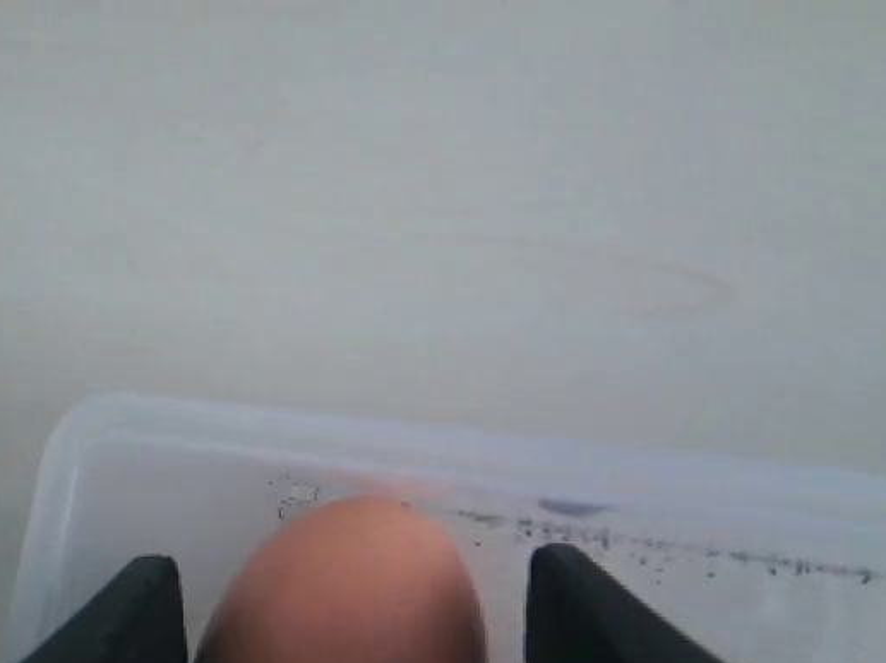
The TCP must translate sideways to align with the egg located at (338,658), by 0.2 centimeters to the left.
